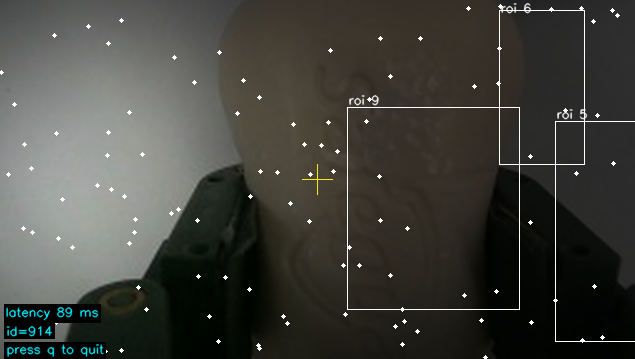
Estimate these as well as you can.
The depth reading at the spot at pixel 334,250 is 7.1cm.
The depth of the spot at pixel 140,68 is 17.9cm.
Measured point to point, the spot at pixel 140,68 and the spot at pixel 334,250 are 13.2cm apart.
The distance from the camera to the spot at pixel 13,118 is 17.7cm.
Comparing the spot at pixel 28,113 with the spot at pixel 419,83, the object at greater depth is the spot at pixel 28,113.
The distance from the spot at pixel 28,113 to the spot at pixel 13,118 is 0.5cm.
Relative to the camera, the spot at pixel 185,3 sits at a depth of 18.1cm.
